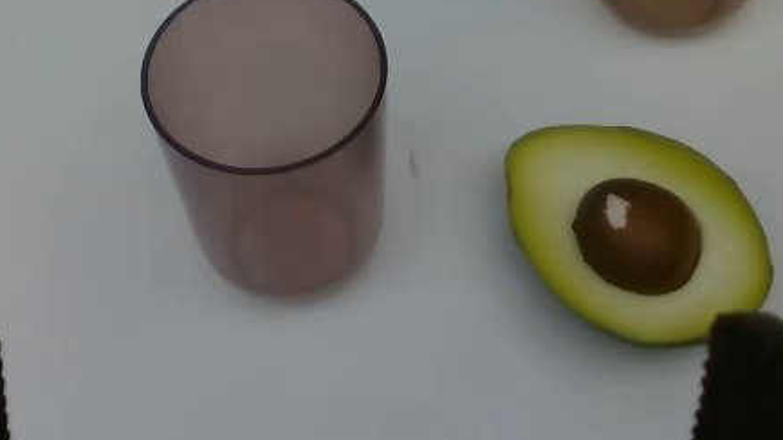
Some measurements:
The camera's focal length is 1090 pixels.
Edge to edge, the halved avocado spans 8 centimeters.
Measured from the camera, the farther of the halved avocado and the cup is the cup.
